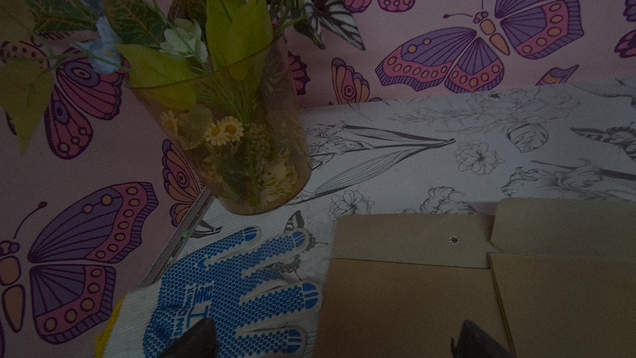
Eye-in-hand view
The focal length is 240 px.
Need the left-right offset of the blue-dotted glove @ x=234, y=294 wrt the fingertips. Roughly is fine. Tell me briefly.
10 centimetres left or so.
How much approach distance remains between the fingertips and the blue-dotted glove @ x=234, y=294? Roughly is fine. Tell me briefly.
11 centimetres ahead.
